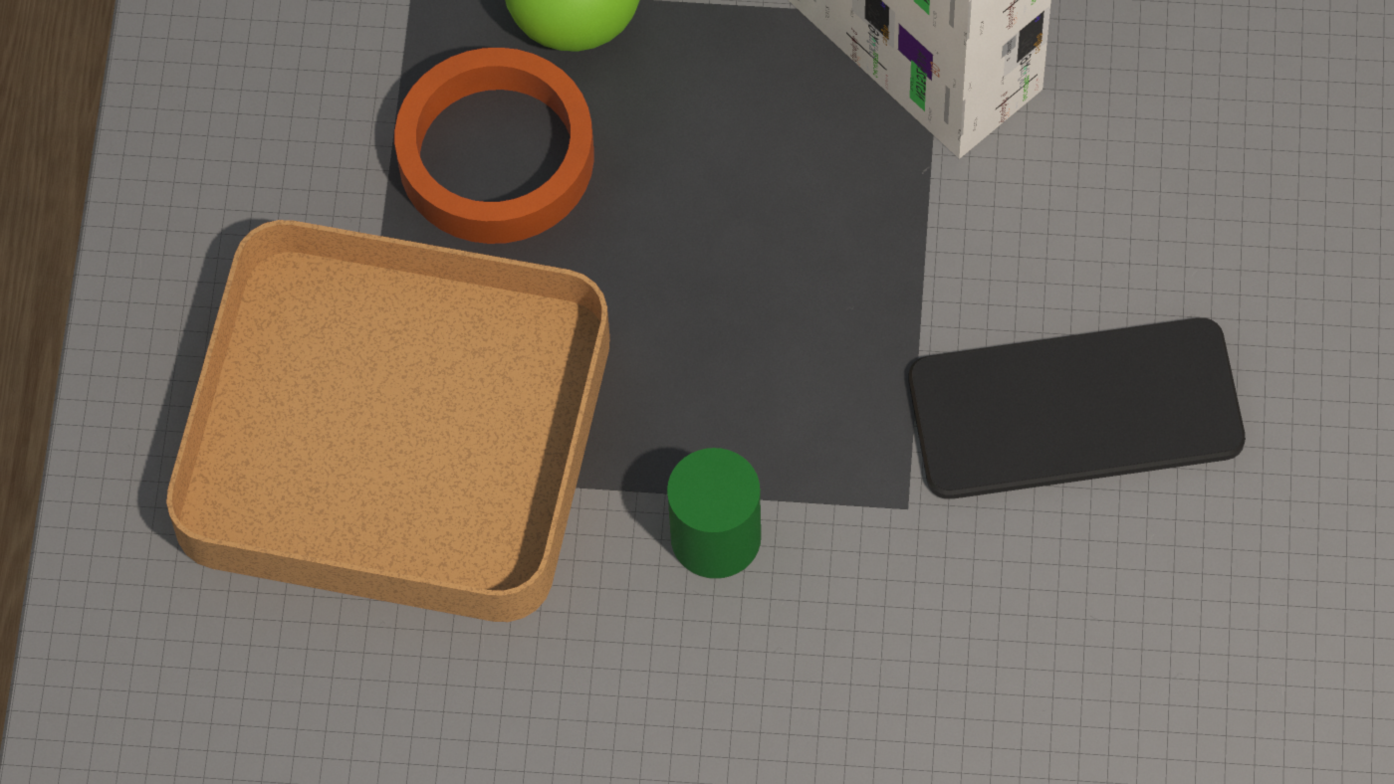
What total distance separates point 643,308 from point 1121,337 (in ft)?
0.761

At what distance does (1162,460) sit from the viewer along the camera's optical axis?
2.158m

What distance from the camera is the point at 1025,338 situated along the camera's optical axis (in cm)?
219.6

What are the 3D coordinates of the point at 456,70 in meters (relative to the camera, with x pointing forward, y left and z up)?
(2.239, 0.119, 0.159)

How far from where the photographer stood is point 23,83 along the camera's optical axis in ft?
10.731

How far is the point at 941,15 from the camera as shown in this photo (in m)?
2.136

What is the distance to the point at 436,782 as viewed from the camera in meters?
2.106

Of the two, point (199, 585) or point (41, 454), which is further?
point (41, 454)

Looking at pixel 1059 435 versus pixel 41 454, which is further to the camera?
pixel 41 454

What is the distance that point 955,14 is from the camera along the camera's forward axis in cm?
212.2

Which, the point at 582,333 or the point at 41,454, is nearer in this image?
the point at 582,333

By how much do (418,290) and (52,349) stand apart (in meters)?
1.018

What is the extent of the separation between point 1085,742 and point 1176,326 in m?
0.216

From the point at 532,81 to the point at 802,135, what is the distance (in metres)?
0.136

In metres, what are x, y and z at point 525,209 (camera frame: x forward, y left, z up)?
(2.205, 0.083, 0.089)

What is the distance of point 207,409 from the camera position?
217.9cm

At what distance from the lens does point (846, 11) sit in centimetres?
222.7
